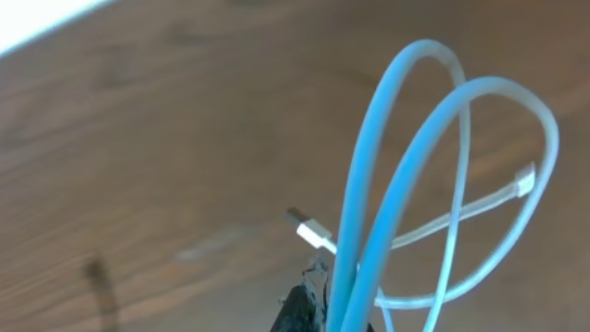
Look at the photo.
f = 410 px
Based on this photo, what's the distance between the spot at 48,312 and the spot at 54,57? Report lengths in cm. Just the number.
30.0
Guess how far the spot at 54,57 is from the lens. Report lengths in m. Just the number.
0.510
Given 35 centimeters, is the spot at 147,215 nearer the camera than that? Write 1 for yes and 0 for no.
0
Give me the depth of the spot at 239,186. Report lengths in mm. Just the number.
432
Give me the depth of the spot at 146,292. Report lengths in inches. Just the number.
17.0
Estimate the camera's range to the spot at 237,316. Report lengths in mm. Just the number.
408
